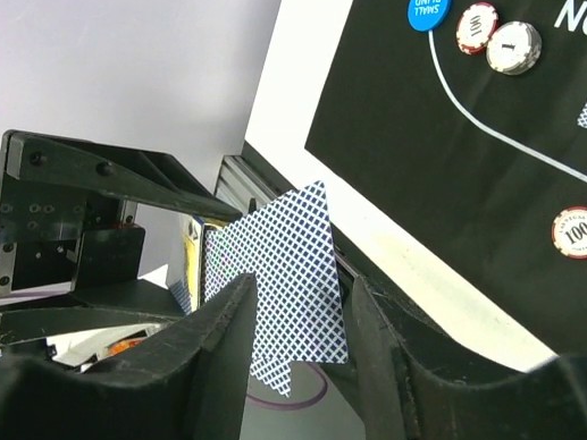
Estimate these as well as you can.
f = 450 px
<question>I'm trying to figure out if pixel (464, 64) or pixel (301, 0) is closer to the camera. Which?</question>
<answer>pixel (464, 64)</answer>
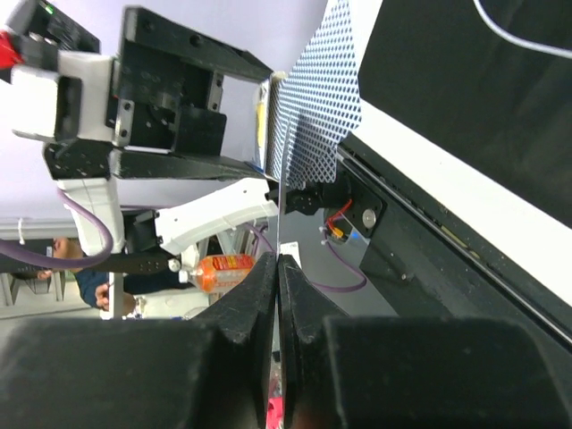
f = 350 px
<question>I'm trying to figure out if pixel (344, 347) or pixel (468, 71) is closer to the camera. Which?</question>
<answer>pixel (344, 347)</answer>
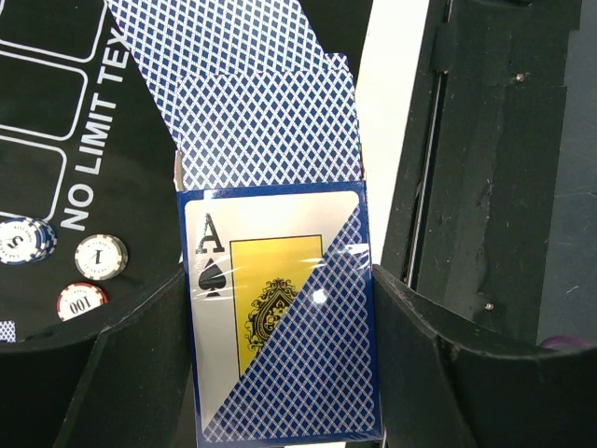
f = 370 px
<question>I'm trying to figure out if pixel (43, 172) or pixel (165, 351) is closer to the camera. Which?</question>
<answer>pixel (165, 351)</answer>
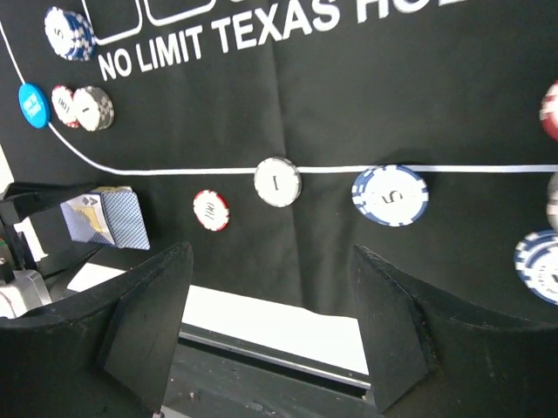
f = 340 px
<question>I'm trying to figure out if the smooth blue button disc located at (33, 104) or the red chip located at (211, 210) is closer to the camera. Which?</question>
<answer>the red chip</answer>
